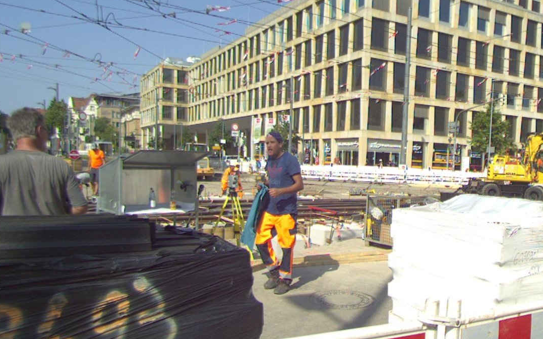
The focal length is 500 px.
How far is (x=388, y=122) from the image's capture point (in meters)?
49.0

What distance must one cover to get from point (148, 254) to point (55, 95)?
2297 inches

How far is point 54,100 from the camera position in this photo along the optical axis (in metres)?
62.3

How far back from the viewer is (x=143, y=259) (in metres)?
9.59

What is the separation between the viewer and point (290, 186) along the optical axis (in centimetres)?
588

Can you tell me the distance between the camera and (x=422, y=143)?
50.7 m

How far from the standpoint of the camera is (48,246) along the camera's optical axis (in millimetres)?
3366

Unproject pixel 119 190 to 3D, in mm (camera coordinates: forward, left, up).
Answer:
(9133, 2559, -353)

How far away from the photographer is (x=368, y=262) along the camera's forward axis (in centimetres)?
744

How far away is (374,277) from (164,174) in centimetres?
457

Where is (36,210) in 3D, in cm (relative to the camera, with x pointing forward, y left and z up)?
(332, 141, -25)

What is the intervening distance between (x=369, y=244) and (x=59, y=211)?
21.3 ft

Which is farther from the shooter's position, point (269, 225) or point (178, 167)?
point (178, 167)

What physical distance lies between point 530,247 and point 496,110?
4705cm

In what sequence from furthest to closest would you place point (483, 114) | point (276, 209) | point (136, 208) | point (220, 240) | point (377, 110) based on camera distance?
point (377, 110) > point (483, 114) > point (220, 240) > point (136, 208) > point (276, 209)

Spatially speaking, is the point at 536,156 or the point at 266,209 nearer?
the point at 266,209

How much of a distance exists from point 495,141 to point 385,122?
10.8 meters

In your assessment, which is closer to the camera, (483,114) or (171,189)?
(171,189)

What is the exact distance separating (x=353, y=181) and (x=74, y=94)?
20.0m

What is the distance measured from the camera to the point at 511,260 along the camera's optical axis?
86.7 inches

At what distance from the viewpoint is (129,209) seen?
26.7ft

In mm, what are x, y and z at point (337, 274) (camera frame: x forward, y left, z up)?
(6608, -880, -1363)

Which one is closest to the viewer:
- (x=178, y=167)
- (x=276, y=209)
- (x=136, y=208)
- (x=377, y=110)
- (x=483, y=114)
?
(x=276, y=209)
